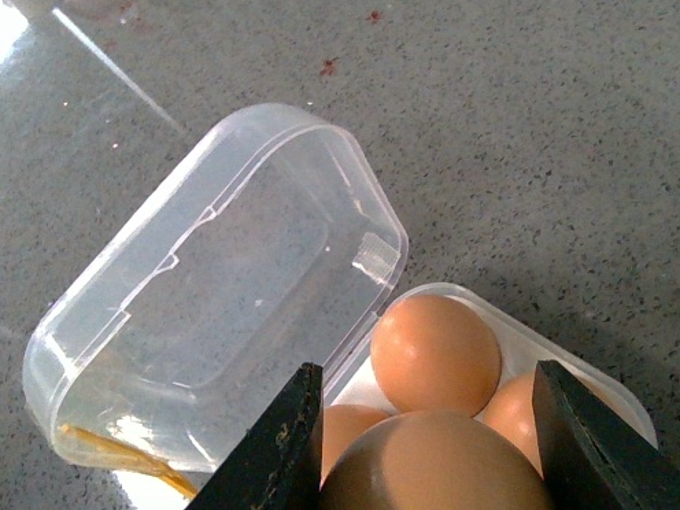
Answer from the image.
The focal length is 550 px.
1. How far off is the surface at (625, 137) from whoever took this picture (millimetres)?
233 millimetres
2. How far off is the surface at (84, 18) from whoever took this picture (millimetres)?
534 millimetres
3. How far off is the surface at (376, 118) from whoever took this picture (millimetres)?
304 millimetres
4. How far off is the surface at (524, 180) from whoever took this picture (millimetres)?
245 millimetres
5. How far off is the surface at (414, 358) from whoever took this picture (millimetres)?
166 millimetres
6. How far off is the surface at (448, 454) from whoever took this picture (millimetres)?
82 millimetres
